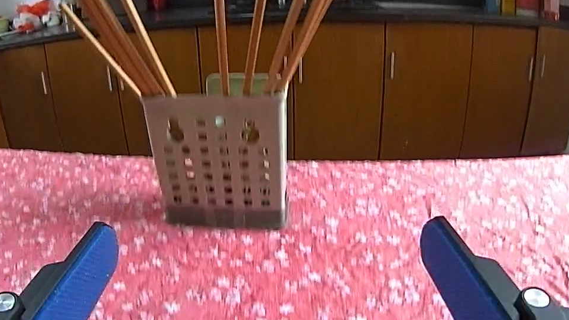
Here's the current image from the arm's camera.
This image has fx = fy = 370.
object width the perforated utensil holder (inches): 5
